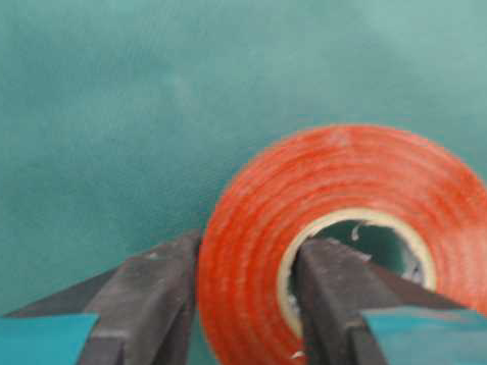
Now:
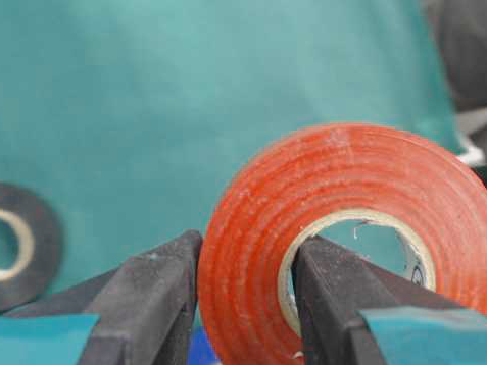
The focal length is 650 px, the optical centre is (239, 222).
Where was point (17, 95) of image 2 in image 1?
out of view
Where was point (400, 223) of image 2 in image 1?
moved
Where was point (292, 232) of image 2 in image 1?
moved
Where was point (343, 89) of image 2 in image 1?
out of view
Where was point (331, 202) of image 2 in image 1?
moved
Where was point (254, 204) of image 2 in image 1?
moved
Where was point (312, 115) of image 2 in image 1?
[351, 13]
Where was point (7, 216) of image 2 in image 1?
out of view
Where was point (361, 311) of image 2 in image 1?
on the gripper
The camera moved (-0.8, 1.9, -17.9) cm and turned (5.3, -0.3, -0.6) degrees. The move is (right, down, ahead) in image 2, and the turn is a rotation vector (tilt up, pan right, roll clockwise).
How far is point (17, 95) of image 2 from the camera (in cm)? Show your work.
In image 1: out of view, so can't triangulate
Depth ≈ 36.5 cm
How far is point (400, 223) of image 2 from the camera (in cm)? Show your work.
In image 1: it moved, so can't triangulate
Depth ≈ 14.0 cm
